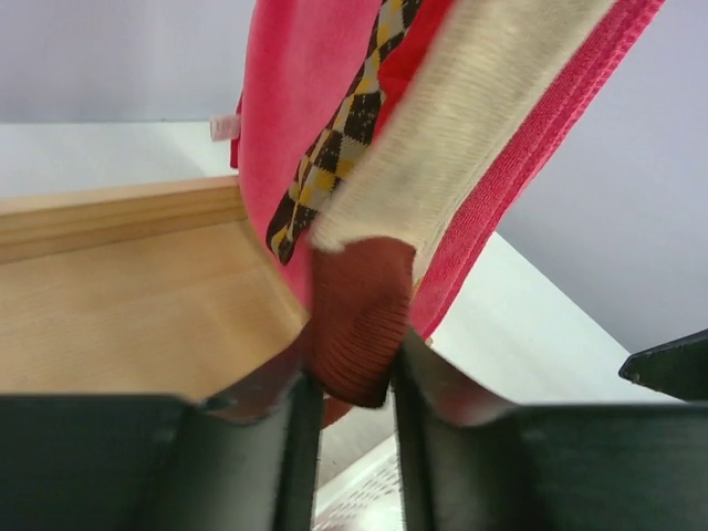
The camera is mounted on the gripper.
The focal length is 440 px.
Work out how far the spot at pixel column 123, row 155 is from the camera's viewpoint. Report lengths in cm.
44.9
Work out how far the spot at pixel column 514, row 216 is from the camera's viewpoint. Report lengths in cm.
70.0
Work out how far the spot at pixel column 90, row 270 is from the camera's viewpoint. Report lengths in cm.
33.2
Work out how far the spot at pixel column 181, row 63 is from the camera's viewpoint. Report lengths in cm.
50.4
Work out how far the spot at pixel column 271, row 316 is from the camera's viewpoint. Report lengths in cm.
37.3
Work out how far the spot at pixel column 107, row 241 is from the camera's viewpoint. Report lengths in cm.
35.4
